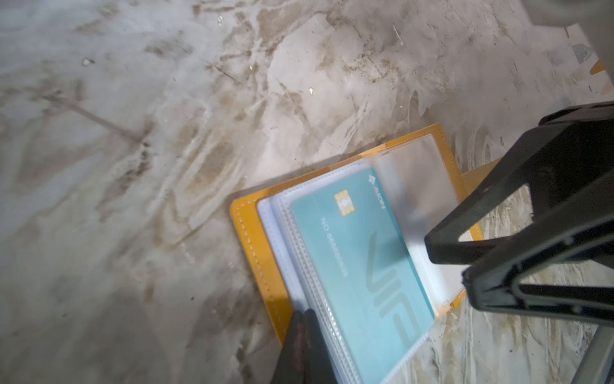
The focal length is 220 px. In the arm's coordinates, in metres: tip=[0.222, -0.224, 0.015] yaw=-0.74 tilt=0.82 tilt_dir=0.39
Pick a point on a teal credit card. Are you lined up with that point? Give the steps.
Teal credit card: at (382, 311)
Where the gripper would land if it went straight down: (293, 323)
Offset right in the picture: about 0.041 m
Offset up in the picture: about 0.004 m
Picture right, in the arm's axes = (cos(yaw), sin(yaw)) = (cos(-0.74), sin(-0.74)) = (0.738, -0.674)
Picture up, in the arm's axes = (-sin(yaw), cos(yaw)) = (0.674, 0.738)
Move = offset right * picture right + offset up * picture up = 0.041 * (0.738, -0.674) + 0.004 * (0.674, 0.738) = (0.033, -0.025) m
New position = tip + move = (0.222, -0.224) + (0.033, -0.025) = (0.255, -0.249) m
Length of the move = sqrt(0.033^2 + (-0.025)^2) = 0.041 m
Lined up (within 0.02 m)? 0.041 >= 0.02, so no
